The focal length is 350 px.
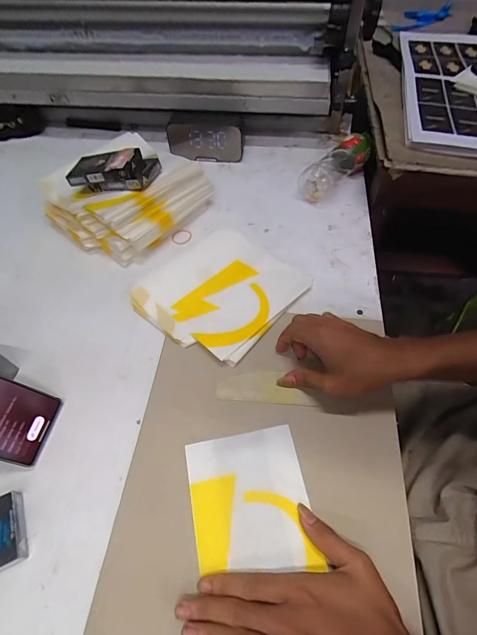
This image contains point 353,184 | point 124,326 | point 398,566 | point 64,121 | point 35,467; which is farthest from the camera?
point 64,121

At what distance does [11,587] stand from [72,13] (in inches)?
36.56

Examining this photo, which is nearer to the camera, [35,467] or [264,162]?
[35,467]

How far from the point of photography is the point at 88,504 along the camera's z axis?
0.36 meters

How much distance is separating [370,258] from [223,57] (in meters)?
0.52

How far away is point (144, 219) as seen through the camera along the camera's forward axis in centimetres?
51.1

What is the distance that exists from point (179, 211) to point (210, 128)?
220 millimetres

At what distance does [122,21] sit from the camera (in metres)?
0.69

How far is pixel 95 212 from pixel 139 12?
1.561 ft

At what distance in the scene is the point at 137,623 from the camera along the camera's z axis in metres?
0.30

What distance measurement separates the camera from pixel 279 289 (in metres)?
0.49

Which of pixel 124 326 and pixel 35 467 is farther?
pixel 124 326

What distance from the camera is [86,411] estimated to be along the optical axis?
40.7cm

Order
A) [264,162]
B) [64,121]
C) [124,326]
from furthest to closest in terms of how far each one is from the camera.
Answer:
[64,121], [264,162], [124,326]

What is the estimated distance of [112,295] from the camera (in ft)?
1.66

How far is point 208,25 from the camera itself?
2.183ft

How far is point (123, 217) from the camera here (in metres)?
0.50

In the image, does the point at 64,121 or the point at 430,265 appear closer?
the point at 64,121

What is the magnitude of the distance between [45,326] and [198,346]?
225 millimetres

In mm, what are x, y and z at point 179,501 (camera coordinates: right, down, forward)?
(-59, 186, 348)

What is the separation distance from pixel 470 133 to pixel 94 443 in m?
0.69

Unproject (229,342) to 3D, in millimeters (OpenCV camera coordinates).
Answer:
(-11, 31, 438)

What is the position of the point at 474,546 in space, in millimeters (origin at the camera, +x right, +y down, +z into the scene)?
(261, 253, 382)
